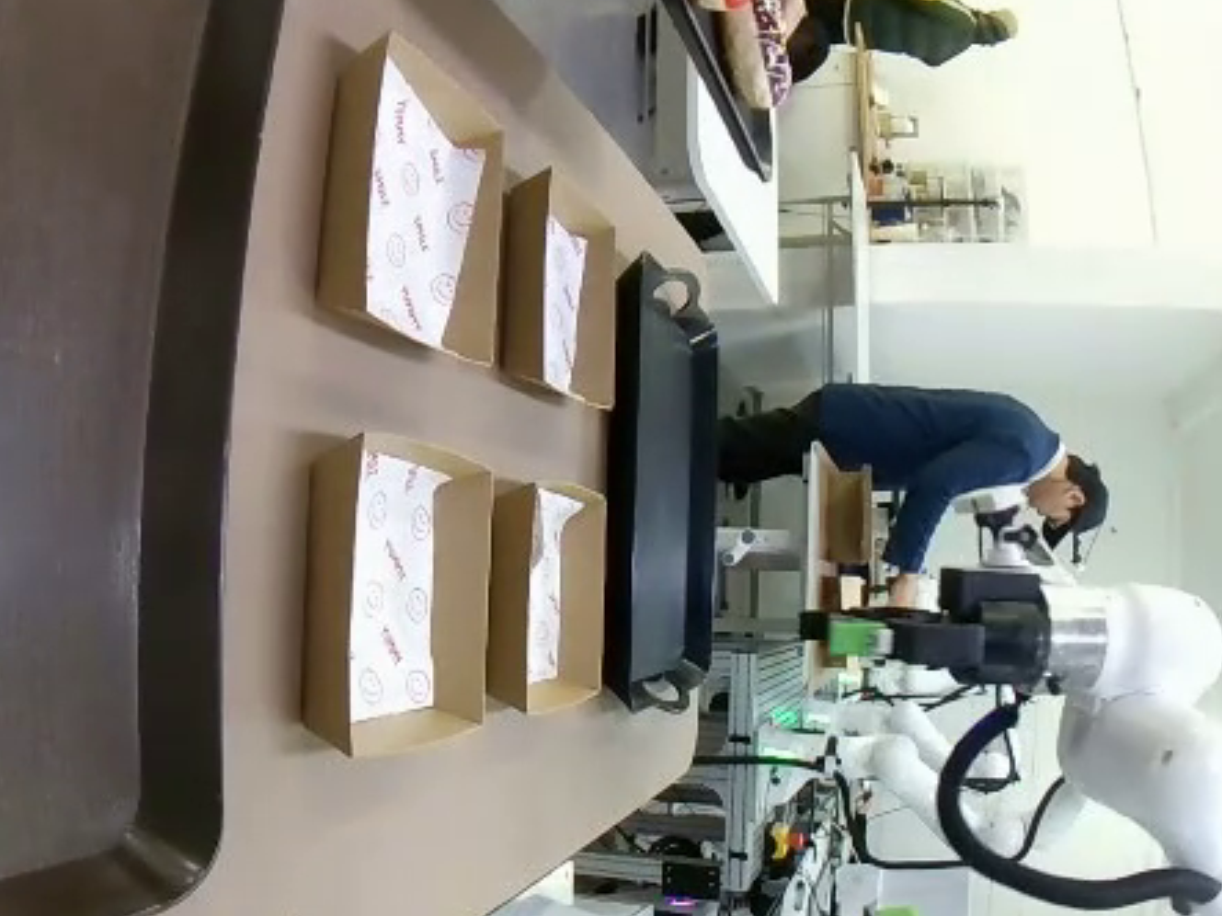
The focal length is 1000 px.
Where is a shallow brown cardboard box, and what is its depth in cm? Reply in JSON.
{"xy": [462, 500], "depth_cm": 53.8}
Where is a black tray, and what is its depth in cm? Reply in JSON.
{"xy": [4, 153], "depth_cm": 24.6}
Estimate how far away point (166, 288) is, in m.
0.325
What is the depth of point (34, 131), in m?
0.256
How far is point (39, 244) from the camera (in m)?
0.268
